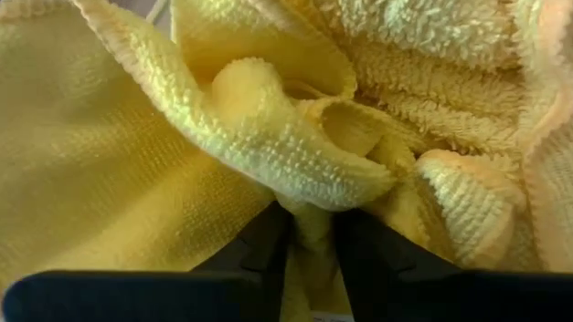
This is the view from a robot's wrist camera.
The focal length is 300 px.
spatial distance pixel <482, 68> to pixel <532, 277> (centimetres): 7
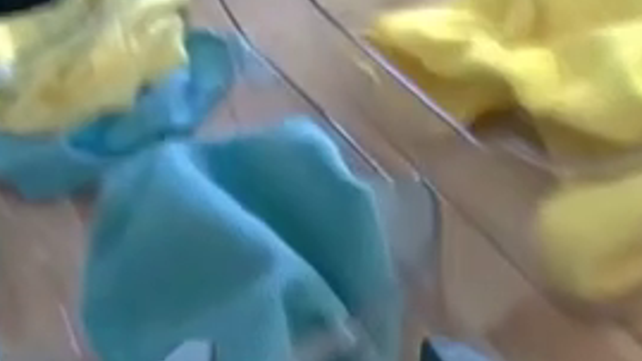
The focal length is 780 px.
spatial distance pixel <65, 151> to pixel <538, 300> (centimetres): 29
